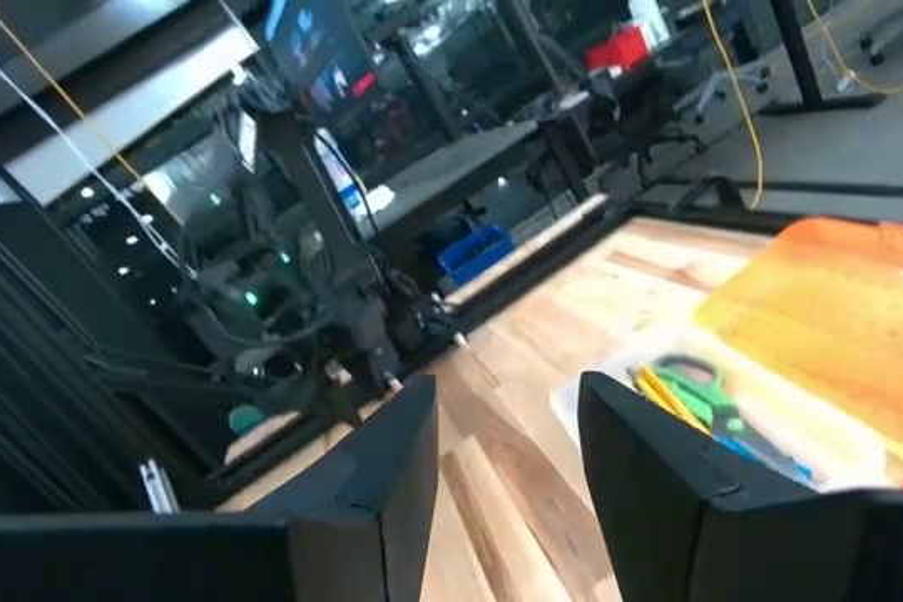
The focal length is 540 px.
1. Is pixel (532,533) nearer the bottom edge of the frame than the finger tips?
Yes.
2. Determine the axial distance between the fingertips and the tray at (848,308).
Around 10.6 in forward.
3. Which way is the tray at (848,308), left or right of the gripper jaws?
Right!
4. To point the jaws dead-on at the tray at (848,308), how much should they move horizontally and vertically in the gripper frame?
It's 10.8 in right and 3.4 in down.
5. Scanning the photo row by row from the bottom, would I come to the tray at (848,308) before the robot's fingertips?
No.
